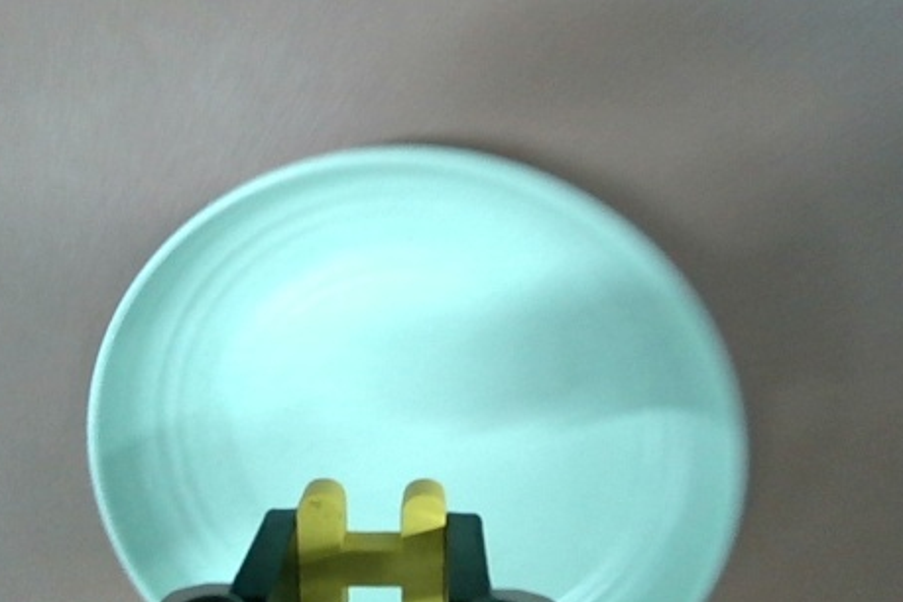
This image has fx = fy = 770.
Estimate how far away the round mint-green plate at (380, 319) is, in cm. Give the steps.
Real size ≈ 19.1 cm
Opposite edges: (99, 358), (740, 414)
Apparent size = sqrt((740 - 99)^2 + (414 - 358)^2) = 643 px
Depth = focal length * real size / apparent size = 770 * 19.1 / 643 = 22.9 cm
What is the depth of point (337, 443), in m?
0.25
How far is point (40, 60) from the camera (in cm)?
23.4
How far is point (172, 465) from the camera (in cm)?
25.4
